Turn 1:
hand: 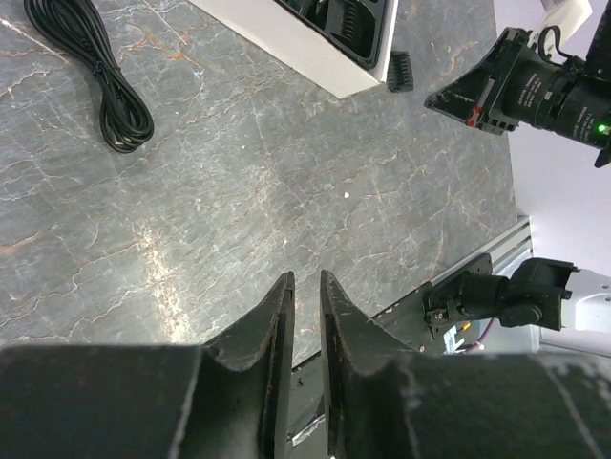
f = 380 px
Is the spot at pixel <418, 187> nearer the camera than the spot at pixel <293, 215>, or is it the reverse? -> the spot at pixel <293, 215>
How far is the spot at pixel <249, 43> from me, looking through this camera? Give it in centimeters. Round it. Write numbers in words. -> thirty-four centimetres
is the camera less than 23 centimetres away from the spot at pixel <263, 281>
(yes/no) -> no
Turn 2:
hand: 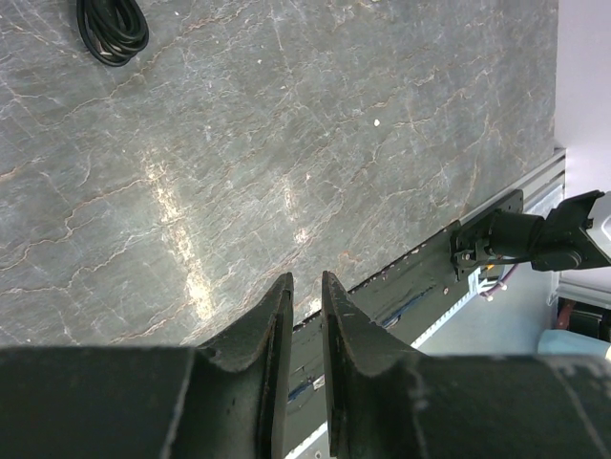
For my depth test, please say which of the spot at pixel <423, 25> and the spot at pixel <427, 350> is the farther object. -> the spot at pixel <427, 350>
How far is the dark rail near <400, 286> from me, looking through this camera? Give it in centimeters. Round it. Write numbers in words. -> forty-three centimetres
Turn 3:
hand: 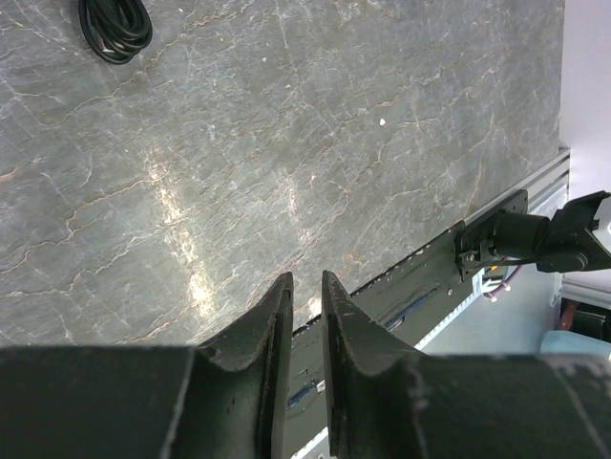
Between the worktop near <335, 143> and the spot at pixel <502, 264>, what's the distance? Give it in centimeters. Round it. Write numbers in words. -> thirty-two centimetres
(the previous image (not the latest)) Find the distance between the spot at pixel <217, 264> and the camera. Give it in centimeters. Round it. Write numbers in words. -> twenty-eight centimetres
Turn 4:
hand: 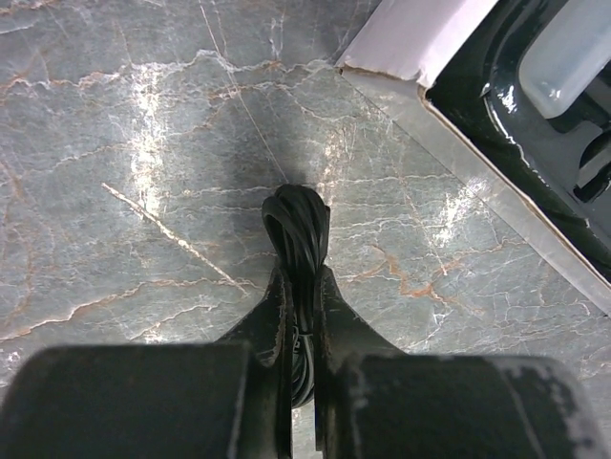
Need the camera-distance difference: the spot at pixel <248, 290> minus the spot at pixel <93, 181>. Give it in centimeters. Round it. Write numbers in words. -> three centimetres
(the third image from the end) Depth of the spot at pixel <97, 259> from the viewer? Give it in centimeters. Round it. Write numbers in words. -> twenty-three centimetres
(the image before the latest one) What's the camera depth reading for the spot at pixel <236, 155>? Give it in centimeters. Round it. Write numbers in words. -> twenty-seven centimetres
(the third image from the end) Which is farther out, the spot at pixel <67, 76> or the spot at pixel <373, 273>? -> the spot at pixel <373, 273>
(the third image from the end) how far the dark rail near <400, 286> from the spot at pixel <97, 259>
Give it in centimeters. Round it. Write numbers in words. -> thirty-one centimetres
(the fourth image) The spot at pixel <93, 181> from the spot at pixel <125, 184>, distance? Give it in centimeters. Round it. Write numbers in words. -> one centimetre
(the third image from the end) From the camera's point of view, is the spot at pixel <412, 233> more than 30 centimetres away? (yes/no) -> yes
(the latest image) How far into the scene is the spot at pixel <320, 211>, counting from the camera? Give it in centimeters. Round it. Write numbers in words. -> fourteen centimetres
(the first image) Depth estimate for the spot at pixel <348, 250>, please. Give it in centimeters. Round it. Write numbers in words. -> forty-two centimetres
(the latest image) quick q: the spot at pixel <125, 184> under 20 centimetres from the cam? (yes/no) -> yes
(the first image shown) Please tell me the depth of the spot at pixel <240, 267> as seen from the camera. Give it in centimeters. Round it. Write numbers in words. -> thirty-three centimetres
